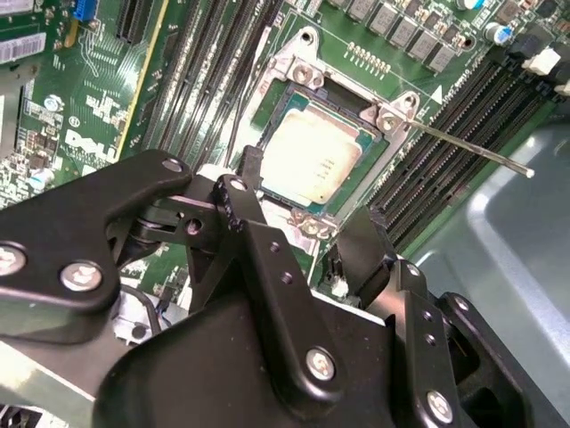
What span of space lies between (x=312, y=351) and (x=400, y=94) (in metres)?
0.136

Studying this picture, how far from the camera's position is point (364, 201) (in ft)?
0.643

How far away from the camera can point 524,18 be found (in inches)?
5.71

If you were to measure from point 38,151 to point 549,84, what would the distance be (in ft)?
0.806

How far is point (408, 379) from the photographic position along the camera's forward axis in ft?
0.233

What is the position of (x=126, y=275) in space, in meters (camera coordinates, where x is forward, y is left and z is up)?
(0.233, 0.105, -0.042)

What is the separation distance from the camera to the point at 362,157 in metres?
0.176

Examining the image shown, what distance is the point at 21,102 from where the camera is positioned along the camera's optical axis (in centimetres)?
16.9

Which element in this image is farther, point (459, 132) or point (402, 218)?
point (402, 218)

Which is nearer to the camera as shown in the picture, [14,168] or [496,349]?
[496,349]

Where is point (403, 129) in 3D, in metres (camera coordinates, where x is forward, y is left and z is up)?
(0.171, -0.058, 0.040)

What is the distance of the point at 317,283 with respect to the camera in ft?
0.759

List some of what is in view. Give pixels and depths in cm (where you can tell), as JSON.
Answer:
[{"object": "thin locking lever", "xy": [468, 149]}, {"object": "cpu", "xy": [313, 160], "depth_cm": 17.4}]

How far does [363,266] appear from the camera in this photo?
0.131m

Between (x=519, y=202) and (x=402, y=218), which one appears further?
(x=402, y=218)

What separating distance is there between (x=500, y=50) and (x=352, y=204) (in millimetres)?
97

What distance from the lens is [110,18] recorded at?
5.82 inches
